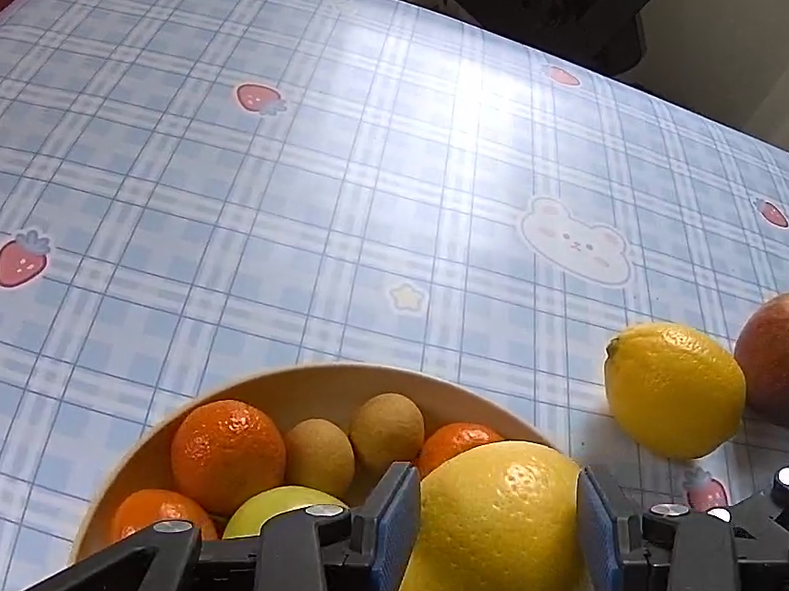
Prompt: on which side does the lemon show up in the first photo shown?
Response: Right

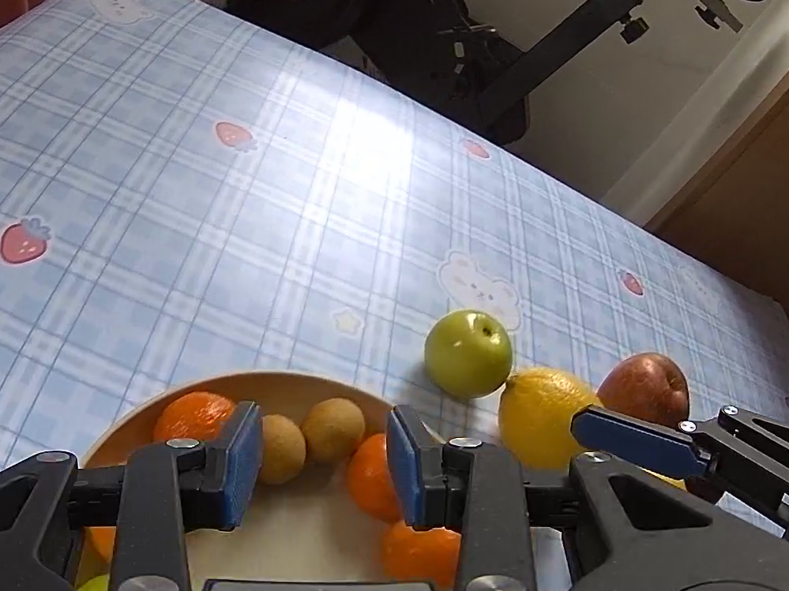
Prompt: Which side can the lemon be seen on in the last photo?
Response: Right

